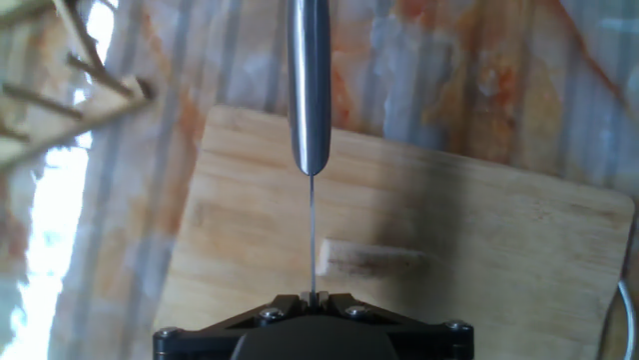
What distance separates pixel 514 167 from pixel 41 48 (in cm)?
39.7

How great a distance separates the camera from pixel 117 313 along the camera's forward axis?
358mm

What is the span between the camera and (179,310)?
0.342m

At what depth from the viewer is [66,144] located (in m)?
0.367

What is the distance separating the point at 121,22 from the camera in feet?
1.222

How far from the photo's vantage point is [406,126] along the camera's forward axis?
0.367 m

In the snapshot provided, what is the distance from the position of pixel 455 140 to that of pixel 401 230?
0.286 ft

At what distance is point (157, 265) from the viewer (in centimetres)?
36.1

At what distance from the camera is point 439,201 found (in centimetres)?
34.7

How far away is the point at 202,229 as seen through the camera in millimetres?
346

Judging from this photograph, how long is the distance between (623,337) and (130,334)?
0.387 meters

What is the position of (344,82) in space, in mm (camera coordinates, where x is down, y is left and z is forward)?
(-76, -18, 369)

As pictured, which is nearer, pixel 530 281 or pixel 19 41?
pixel 530 281

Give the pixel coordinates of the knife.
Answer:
(311, 85)

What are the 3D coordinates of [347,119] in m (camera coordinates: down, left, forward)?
(-0.046, -0.021, 0.367)

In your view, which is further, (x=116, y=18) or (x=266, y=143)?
(x=116, y=18)

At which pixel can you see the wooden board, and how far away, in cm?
[499, 240], 34.5 cm

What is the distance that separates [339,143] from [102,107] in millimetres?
188
